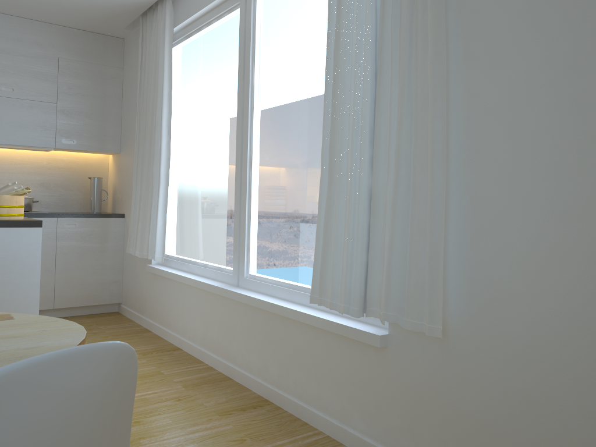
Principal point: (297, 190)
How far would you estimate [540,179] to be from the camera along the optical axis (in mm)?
1627

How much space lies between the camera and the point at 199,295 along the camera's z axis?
11.7ft

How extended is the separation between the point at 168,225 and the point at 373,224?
2.61 m

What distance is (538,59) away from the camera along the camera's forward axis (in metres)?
1.65

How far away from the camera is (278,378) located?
2.76 metres

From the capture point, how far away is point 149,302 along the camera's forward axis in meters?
4.34

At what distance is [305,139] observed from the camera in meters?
2.80

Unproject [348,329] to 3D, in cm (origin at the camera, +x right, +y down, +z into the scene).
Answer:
(22, 61, 226)

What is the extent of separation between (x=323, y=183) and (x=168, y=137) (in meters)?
2.07

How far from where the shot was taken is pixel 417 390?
1997mm

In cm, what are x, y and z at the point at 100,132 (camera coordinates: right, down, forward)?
(-192, -57, 503)

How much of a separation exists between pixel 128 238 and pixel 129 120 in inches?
45.9

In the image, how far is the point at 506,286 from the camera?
5.61 feet

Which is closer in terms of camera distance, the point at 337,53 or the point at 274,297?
the point at 337,53

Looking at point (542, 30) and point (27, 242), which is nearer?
point (542, 30)

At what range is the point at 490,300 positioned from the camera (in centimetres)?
175

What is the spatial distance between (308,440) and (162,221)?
2199mm

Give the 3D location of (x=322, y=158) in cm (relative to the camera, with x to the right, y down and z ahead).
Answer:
(11, -15, 239)

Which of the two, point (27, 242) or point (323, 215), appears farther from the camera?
point (27, 242)

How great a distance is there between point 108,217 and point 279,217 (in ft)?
8.33

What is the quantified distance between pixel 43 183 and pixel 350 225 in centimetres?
402

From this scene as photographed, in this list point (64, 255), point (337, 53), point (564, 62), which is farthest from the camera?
point (64, 255)

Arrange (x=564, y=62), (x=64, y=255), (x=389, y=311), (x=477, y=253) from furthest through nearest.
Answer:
(x=64, y=255) → (x=389, y=311) → (x=477, y=253) → (x=564, y=62)
